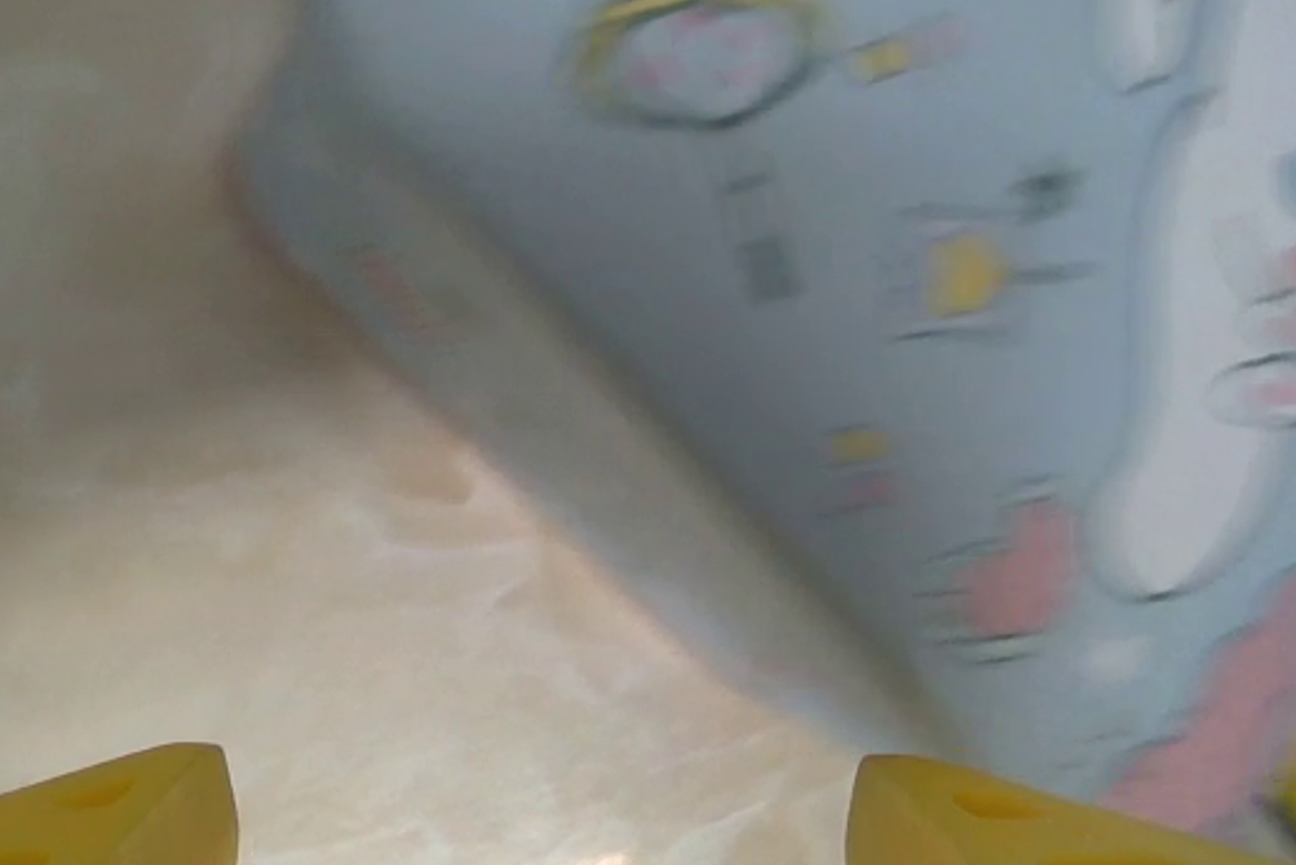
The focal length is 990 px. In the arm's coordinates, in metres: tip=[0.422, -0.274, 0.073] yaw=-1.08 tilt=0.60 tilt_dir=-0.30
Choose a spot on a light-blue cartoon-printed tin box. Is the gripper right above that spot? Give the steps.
Light-blue cartoon-printed tin box: pixel (1006, 149)
Going straight down, the gripper lands at: (374, 658)
Error right in the image ≈ 0.034 m
Error up in the image ≈ 0.060 m
Image right, in the arm's axes = (cos(yaw), sin(yaw)) = (cos(-1.08), sin(-1.08)) = (0.471, -0.882)
Image up, in the arm's axes = (-sin(yaw), cos(yaw)) = (0.882, 0.471)
Move = error right * image right + error up * image up = 0.034 * (0.471, -0.882) + 0.060 * (0.882, 0.471) = (0.069, -0.002) m
Goal = tip + move = (0.422, -0.274) + (0.069, -0.002) = (0.491, -0.276) m
Length of the move = sqrt(0.069^2 + (-0.002)^2) = 0.069 m
Lined up (within 0.02 m)? 0.069 >= 0.02, so no
